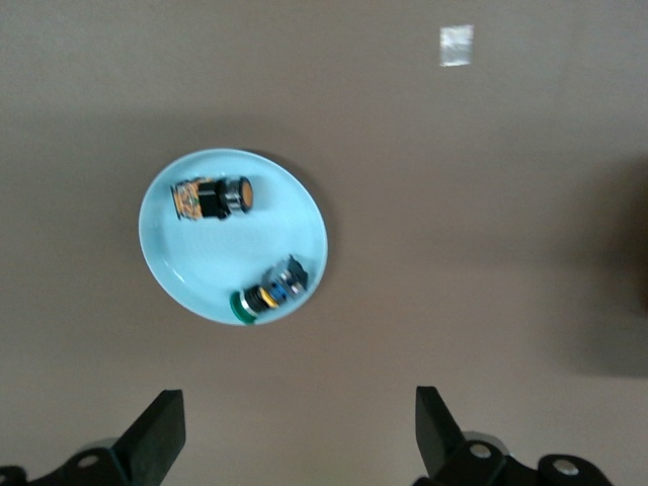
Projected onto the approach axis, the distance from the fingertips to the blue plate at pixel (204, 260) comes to 0.250 meters.
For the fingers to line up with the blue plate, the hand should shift 0.119 meters to the left.
